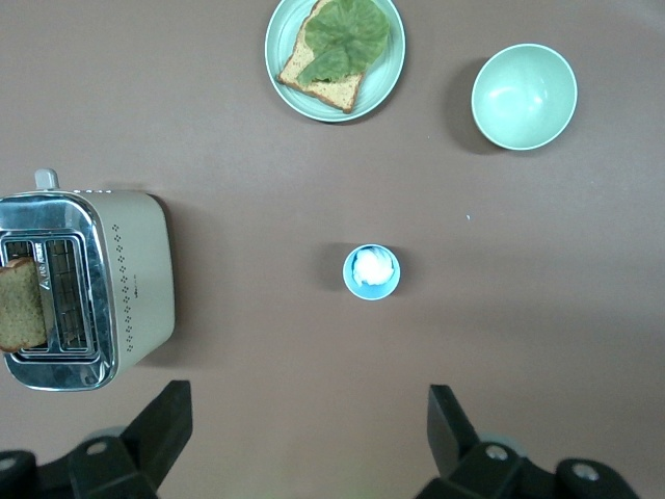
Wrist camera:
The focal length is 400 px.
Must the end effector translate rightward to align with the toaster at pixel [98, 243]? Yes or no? No
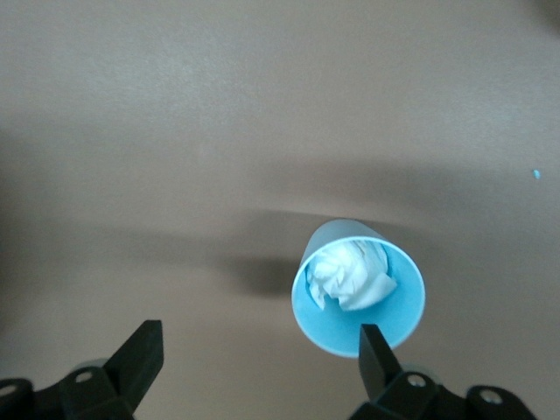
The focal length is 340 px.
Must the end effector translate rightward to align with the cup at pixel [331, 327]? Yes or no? Yes
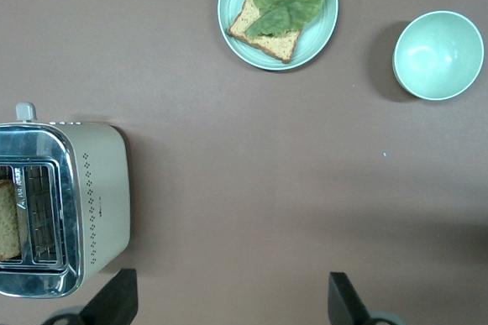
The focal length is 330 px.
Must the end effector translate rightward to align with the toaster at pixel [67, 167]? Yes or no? No
